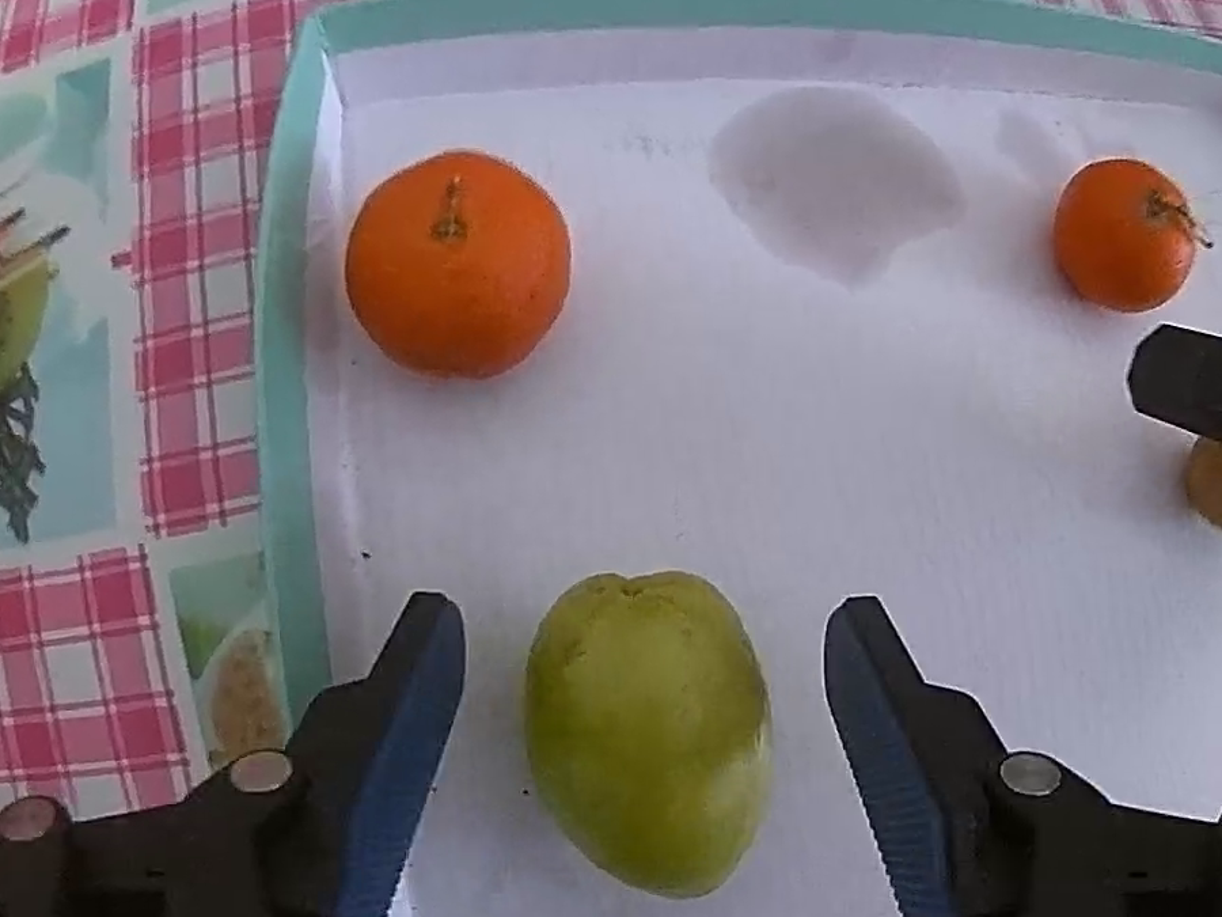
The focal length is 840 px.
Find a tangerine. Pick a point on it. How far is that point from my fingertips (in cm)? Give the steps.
Where the fingertips would meet: at (634, 608), depth ≈ 13.1 cm
Tangerine: at (459, 247), depth ≈ 12.8 cm
Ahead = object depth - fingertip depth = 12.8 - 13.1 = -0.3 cm
Right of the fingertips ≈ -2.7 cm
Down from the fingertips ≈ -5.7 cm
Total distance = sqrt(ahead^2 + right^2 + down^2) = sqrt((-0.3)^2 + (-2.7)^2 + (-5.7)^2) = 6.3 cm
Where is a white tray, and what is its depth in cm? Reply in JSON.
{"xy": [928, 438], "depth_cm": 16.3}
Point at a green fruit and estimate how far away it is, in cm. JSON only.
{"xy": [648, 719], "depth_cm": 10.7}
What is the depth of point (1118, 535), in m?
0.16
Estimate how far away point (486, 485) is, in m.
0.15
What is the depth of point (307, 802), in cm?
7.3
